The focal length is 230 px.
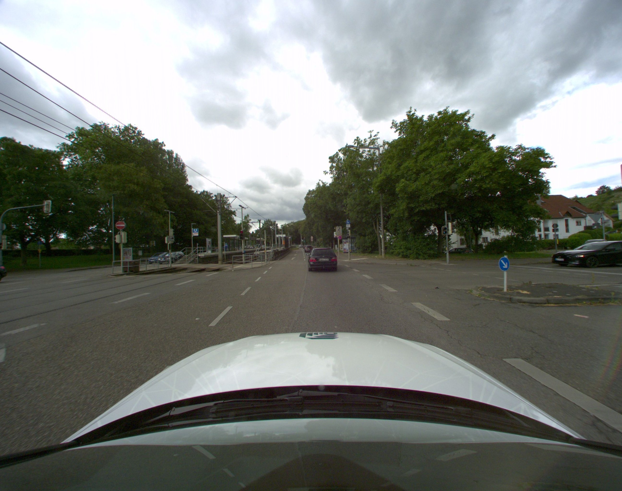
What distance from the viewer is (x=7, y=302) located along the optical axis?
7.07 m

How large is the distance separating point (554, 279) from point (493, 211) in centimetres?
976

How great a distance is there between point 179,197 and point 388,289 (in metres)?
51.1

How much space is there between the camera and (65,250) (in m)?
52.7

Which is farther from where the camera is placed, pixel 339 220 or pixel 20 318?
pixel 339 220

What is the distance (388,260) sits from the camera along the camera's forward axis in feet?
66.7

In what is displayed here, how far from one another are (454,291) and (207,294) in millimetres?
7925

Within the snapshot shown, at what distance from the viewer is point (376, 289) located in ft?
26.1

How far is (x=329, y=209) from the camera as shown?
43945 millimetres

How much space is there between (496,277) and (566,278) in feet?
7.74

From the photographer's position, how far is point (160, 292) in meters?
8.02

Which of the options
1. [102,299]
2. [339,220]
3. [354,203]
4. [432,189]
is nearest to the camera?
[102,299]

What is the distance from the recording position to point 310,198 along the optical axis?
4867 cm

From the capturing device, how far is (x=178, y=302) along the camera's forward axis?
6392mm

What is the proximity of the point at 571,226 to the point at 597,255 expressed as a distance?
49116mm

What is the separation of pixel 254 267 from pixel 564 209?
6480 cm

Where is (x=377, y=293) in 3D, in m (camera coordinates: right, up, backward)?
(1.97, -1.53, -7.36)

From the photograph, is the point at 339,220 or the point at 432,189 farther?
the point at 339,220

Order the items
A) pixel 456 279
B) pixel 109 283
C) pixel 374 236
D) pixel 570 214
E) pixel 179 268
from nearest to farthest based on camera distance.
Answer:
pixel 456 279
pixel 109 283
pixel 179 268
pixel 374 236
pixel 570 214

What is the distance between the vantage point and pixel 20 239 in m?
28.5

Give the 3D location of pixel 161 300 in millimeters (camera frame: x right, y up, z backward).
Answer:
(-4502, -1615, -6792)

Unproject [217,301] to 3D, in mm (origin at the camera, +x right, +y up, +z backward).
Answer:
(-2761, -1583, -6545)

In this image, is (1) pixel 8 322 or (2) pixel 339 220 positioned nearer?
(1) pixel 8 322
